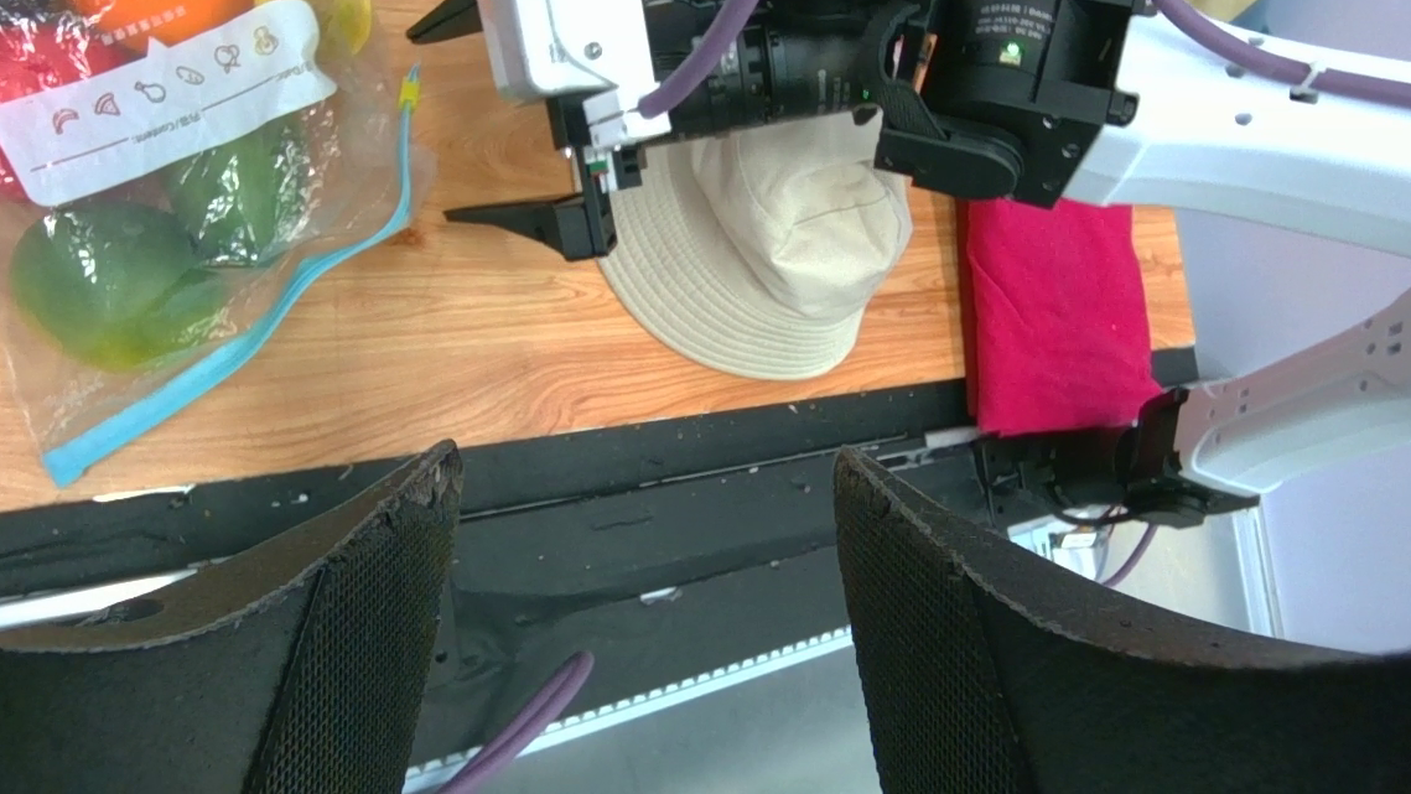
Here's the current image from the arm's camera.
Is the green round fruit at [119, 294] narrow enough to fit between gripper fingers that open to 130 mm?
Yes

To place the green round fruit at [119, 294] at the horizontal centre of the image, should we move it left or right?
Right

